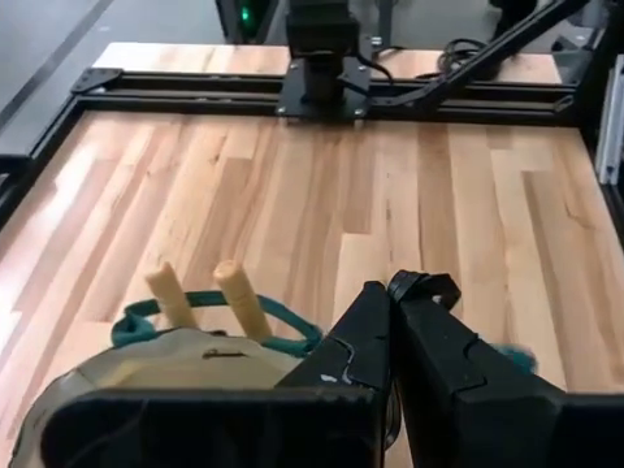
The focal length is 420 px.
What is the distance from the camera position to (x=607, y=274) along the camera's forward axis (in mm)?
427

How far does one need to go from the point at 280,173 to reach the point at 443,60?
1.109 ft

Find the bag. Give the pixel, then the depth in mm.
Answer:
[165, 371], 292 mm

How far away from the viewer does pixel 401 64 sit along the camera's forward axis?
68.0 centimetres

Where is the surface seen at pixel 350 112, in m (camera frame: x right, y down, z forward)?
(0.055, -0.169, 0.585)

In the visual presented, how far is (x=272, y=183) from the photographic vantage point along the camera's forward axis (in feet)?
1.80

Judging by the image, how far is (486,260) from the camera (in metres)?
0.45

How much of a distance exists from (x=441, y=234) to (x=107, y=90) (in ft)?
1.80

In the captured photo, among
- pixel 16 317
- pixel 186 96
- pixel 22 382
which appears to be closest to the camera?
pixel 22 382

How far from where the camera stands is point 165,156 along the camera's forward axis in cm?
59.4

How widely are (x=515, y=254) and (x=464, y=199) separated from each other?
0.09 m

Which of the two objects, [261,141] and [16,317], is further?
[261,141]

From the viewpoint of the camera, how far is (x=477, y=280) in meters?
0.44

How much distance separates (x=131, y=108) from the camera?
657 mm

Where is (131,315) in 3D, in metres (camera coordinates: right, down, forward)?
(-0.118, 0.054, 0.289)

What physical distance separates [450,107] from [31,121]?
220.3cm

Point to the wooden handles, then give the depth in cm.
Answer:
[233, 293], 25.9 cm

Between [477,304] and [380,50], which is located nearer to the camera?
[477,304]

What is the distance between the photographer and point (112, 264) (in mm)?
493
